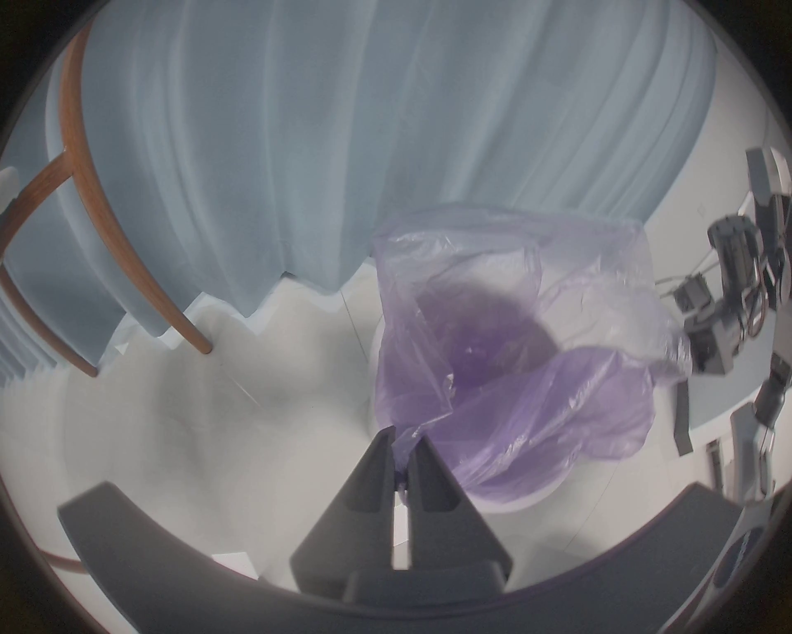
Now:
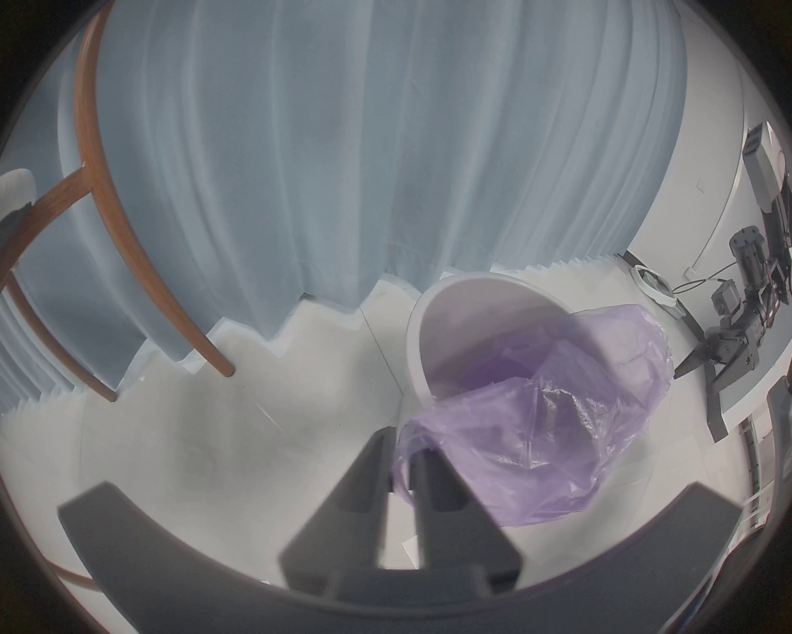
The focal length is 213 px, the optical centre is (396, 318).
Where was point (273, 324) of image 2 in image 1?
[252, 302]
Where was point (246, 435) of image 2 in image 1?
[223, 411]
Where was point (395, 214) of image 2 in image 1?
[383, 198]
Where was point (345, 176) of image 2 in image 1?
[333, 158]
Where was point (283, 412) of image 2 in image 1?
[259, 390]
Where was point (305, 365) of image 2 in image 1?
[282, 345]
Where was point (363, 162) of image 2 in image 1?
[352, 145]
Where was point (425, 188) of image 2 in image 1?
[417, 175]
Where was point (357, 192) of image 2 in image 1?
[344, 175]
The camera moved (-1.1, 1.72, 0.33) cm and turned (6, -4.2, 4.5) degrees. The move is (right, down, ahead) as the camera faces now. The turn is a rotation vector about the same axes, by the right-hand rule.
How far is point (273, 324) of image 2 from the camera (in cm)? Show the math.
In image 1: (252, 302)
Lens distortion: too large to triangulate
Estimated depth ≈ 37.3 cm
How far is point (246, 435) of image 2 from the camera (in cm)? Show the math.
In image 1: (223, 411)
Lens distortion: too large to triangulate
Estimated depth ≈ 28.0 cm
